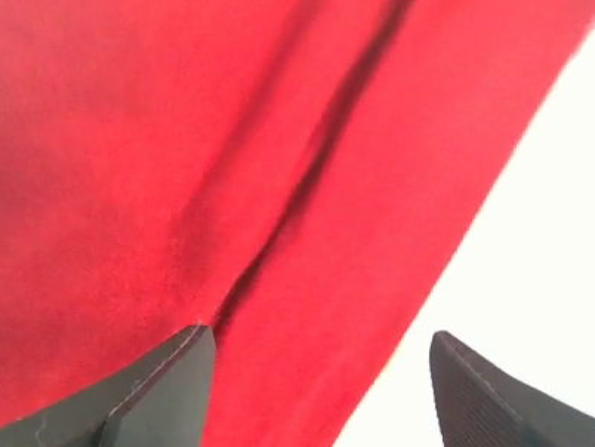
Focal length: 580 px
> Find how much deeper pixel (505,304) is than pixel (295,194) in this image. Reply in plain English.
By about 149 mm.
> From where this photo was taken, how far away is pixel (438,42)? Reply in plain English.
Looks like 254 mm.
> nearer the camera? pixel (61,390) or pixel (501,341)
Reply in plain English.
Going with pixel (61,390).
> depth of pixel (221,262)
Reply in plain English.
It's roughly 236 mm from the lens.
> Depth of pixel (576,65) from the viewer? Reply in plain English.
330 mm from the camera.
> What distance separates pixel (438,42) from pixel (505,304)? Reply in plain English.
Straight line: 209 mm.
